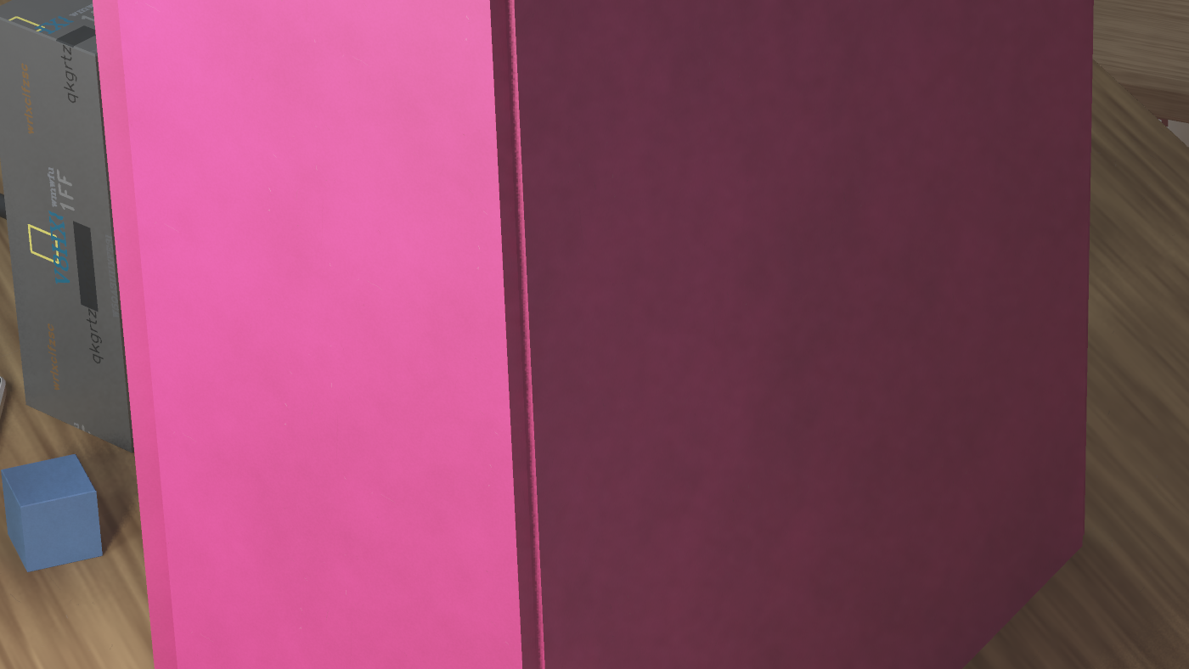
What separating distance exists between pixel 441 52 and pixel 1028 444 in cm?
50.1

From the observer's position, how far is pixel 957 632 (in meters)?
2.037

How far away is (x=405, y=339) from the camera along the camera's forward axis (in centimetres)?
169.4

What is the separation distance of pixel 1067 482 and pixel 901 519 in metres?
0.154

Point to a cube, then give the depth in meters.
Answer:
(52, 513), 2.127 meters

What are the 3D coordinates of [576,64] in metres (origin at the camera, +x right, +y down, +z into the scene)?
(-0.006, -0.089, 1.657)

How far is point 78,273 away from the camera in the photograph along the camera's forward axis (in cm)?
219.1

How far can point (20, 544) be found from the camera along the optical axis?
2.138 metres

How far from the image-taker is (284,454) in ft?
5.741

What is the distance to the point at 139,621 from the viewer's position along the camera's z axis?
2101 millimetres

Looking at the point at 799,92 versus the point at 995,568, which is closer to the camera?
the point at 799,92

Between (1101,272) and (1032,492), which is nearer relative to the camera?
(1032,492)

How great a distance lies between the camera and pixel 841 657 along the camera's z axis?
1.947 m

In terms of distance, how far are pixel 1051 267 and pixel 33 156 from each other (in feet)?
1.491

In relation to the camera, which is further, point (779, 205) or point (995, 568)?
point (995, 568)

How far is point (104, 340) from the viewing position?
2198 mm

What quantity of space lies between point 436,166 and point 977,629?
1.595ft

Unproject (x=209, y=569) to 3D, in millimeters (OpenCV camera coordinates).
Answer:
(-137, 84, 1797)
